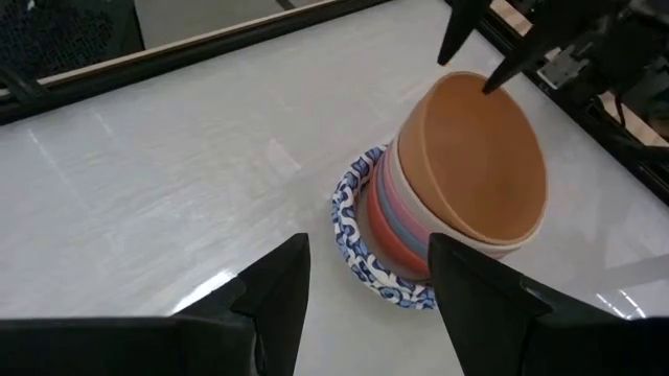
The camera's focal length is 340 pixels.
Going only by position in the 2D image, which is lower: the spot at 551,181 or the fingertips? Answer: the fingertips
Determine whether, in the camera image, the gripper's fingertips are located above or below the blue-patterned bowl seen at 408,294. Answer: above
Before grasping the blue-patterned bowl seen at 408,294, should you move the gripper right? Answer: yes
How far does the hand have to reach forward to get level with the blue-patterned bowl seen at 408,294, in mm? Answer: 125
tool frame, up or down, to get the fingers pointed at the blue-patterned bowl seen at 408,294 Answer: down
